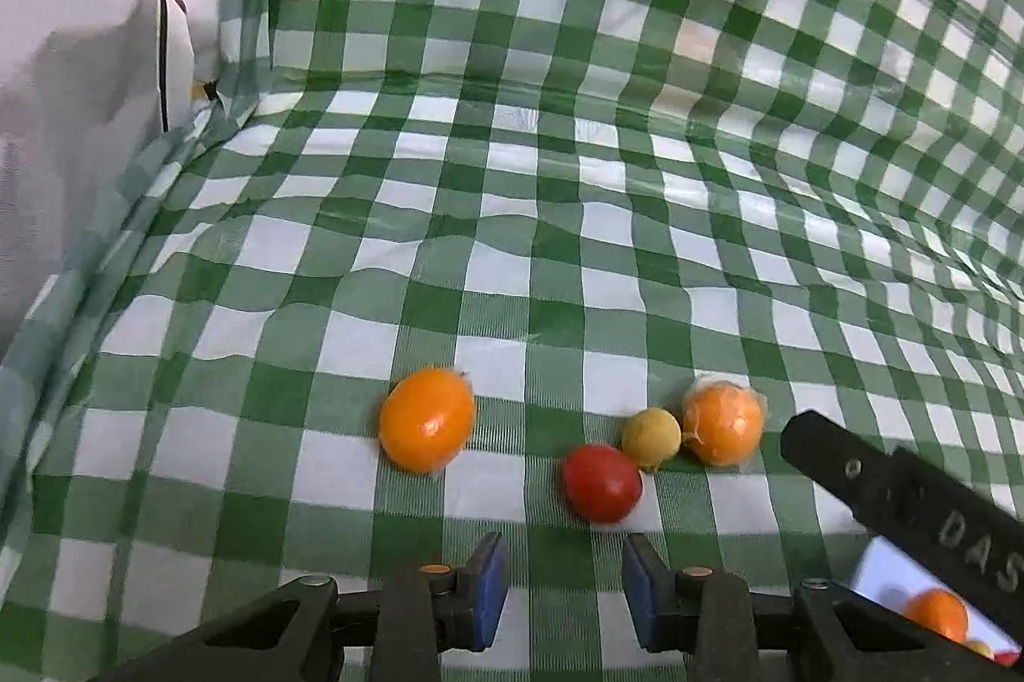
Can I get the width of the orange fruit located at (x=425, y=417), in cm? 4.2 cm.
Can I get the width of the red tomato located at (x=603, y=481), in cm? 3.2 cm.
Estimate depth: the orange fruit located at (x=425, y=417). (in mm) 200 mm.
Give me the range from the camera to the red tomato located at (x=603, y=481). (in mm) 220 mm.
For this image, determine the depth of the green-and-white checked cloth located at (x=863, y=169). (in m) 0.446 m.
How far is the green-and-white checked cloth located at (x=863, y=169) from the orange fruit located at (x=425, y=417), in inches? 19.0 in.
